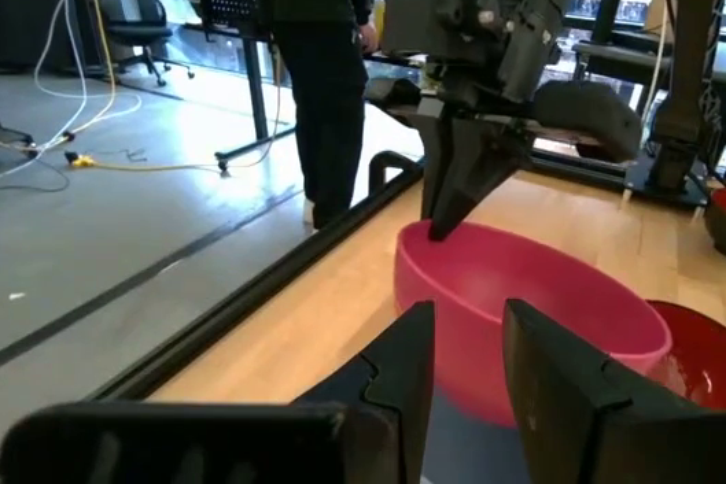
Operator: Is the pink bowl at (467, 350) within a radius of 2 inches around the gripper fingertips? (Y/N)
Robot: N
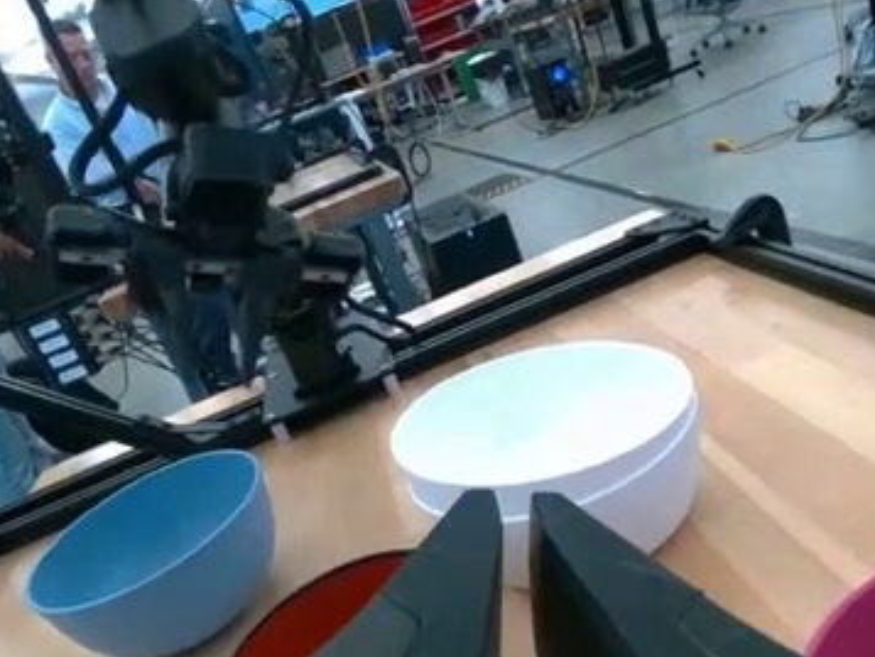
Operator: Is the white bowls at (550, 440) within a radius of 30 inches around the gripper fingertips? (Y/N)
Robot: Y
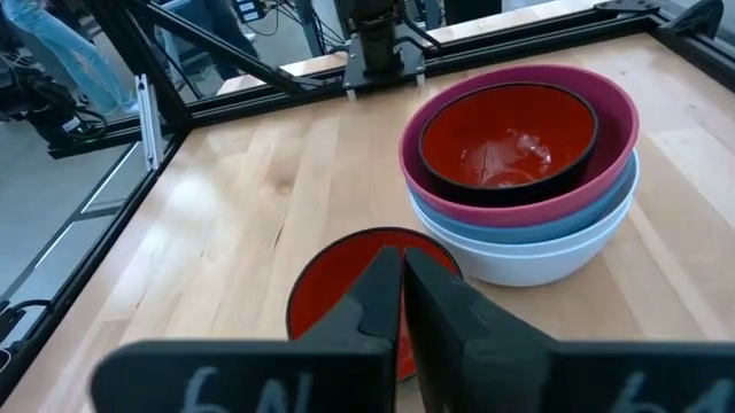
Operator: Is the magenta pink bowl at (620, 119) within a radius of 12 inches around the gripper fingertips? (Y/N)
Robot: Y
